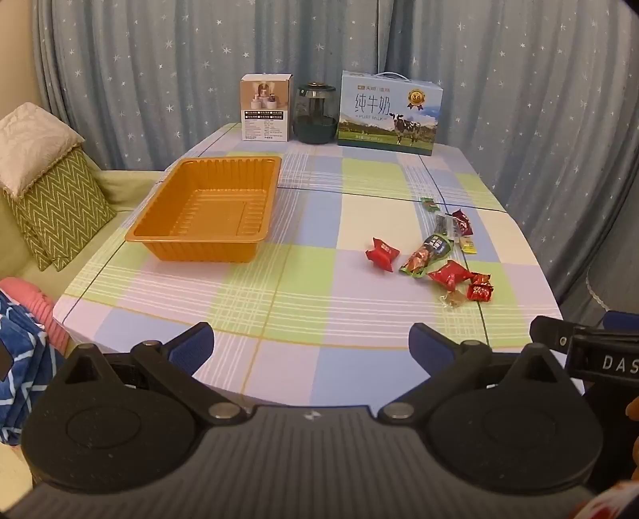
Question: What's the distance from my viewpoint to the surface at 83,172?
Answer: About 0.908 m.

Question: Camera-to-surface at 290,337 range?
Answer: It's about 0.337 m away.

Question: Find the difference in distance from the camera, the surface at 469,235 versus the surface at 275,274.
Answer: 0.082 m.

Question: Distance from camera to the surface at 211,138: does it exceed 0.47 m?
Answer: Yes

